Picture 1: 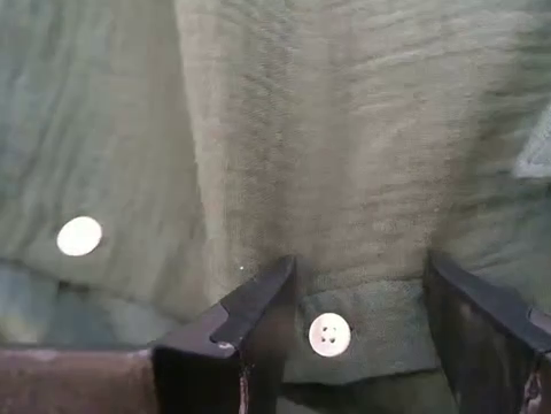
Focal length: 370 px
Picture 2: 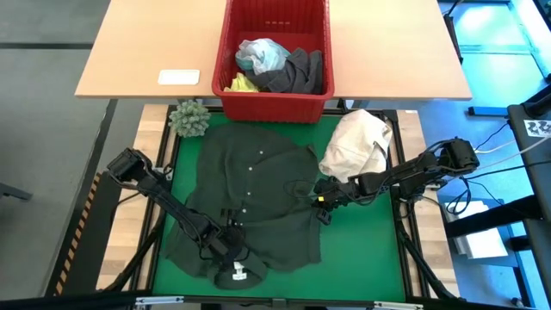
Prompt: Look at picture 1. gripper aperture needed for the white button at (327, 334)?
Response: 0.4 inches

